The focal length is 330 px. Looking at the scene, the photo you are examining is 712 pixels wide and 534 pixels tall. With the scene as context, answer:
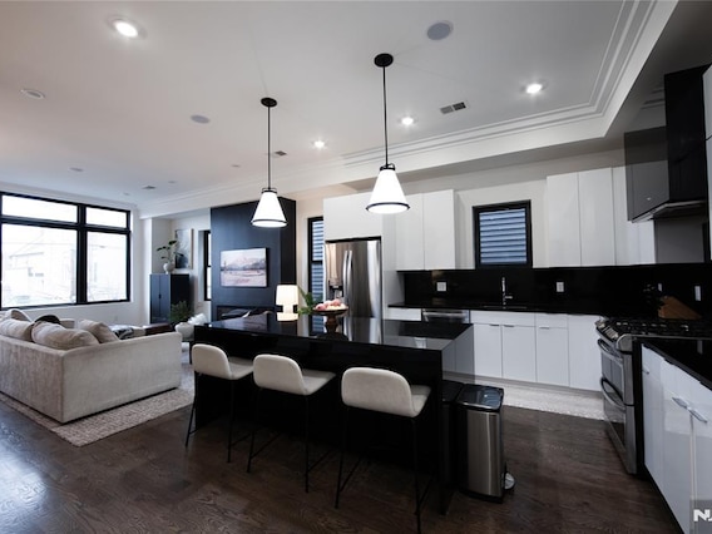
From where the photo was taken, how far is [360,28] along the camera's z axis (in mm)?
2371

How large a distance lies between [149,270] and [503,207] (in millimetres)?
8069

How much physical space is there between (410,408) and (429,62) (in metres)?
2.68

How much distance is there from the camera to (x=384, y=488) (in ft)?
7.00

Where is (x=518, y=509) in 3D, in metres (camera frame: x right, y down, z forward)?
(0.96, 1.43, 1.90)

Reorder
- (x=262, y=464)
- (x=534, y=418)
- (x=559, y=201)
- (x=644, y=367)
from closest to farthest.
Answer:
(x=644, y=367) < (x=262, y=464) < (x=534, y=418) < (x=559, y=201)

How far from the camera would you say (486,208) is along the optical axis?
4.53 m

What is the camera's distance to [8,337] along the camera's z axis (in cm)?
400

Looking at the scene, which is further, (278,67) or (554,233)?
(554,233)

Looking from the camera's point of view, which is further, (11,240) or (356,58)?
(11,240)

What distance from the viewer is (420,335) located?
228 cm

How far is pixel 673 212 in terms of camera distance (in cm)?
258

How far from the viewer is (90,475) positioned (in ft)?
7.86

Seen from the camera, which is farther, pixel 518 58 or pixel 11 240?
pixel 11 240

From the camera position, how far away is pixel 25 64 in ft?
9.28

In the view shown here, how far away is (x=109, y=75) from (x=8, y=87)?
1064 millimetres

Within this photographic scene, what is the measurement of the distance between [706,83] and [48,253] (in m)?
9.87

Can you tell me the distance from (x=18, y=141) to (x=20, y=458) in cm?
396

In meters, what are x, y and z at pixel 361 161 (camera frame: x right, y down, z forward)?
(0.10, -1.55, 4.83)

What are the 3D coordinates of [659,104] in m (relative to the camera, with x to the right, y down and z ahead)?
(2.49, -1.33, 2.59)

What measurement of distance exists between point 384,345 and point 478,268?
2.97m

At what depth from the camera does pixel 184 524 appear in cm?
189

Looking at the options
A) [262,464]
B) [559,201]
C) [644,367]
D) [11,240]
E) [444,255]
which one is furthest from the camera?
[11,240]
